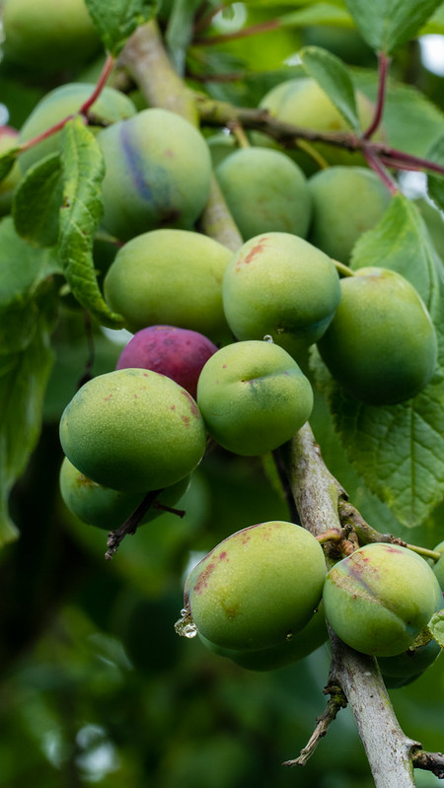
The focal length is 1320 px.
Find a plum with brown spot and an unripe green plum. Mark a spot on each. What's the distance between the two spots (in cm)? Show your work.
Plum with brown spot: pixel (257, 587), depth ≈ 32.1 cm
Unripe green plum: pixel (133, 430), depth ≈ 33.3 cm
Offset in the image plane ≈ 4.9 cm
Depth offset = 33.3 − 32.1 = 1.2 cm
Total distance = √(offset in the image plane² + depth offset²) = √(4.9² + 1.2²) = 5.0 cm
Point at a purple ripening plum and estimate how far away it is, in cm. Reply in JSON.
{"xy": [169, 353], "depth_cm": 36.7}
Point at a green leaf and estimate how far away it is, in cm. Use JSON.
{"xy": [82, 218], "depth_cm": 41.2}
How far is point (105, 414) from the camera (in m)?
0.332
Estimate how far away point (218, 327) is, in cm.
40.9
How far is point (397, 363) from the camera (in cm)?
39.2
